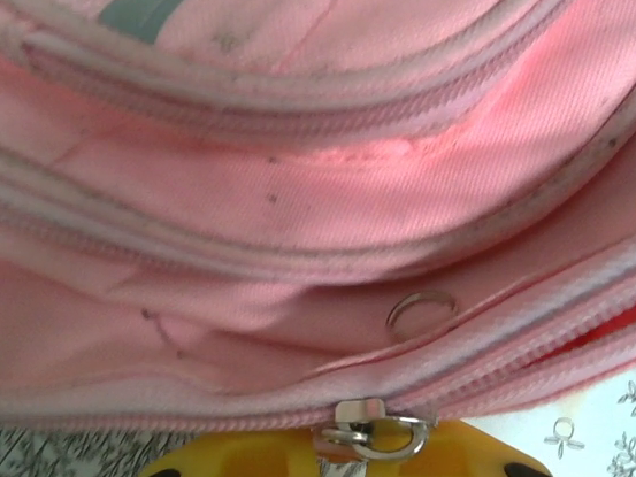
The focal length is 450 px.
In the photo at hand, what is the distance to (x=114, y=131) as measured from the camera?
0.275 ft

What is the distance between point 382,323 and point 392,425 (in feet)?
0.062

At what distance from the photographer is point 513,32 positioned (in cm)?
8.0

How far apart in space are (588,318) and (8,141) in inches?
4.07

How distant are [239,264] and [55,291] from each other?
0.123ft

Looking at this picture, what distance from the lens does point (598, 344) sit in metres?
0.070

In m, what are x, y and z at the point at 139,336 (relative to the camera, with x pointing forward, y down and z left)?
(0.086, 0.019, 0.034)

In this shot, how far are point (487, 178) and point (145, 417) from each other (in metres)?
0.076

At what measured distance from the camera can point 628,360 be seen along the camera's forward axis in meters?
0.070

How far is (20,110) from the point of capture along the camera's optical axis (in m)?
0.082

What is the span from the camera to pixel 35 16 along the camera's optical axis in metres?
0.078

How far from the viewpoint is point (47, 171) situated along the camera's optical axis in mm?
81

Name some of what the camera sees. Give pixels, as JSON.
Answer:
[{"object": "metal slider ring", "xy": [374, 435]}]

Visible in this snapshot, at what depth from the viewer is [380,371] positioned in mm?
74

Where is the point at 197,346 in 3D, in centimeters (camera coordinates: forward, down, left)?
(8.5, 2.1, 2.3)
